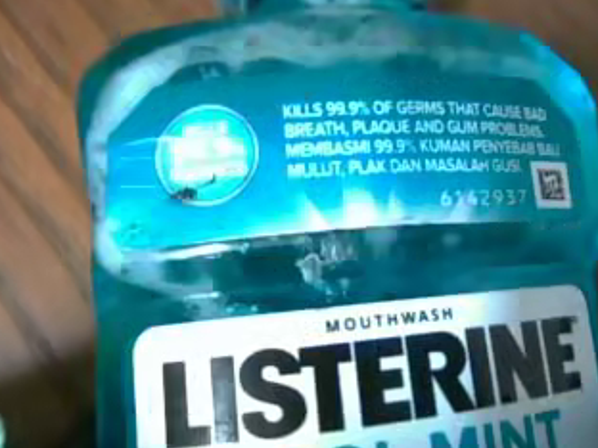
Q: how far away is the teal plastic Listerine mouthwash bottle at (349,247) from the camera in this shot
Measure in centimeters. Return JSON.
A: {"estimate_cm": 6.8}
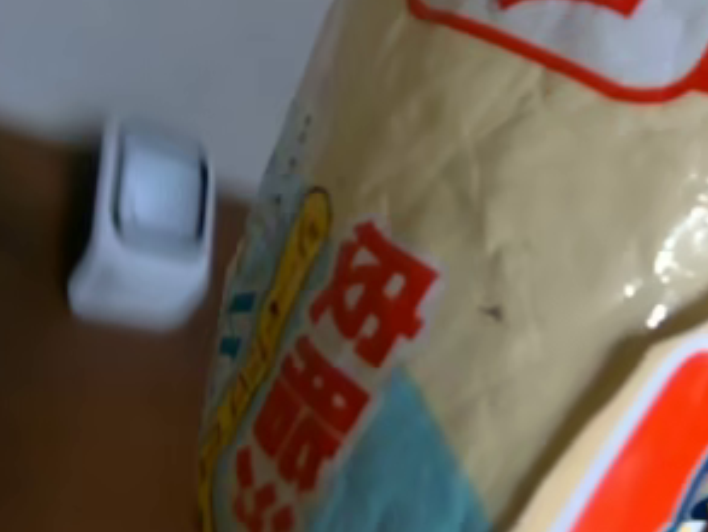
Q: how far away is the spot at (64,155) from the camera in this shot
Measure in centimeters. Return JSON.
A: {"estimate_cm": 63.4}
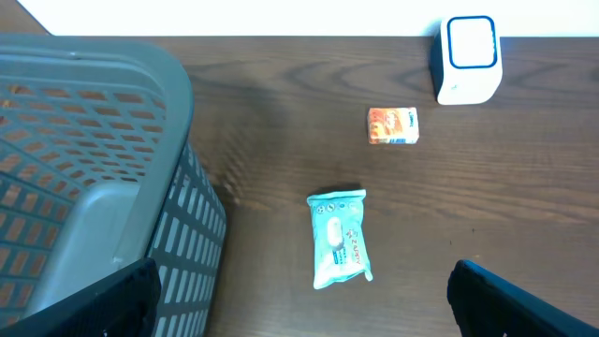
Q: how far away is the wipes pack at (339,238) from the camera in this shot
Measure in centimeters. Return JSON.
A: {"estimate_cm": 40.2}
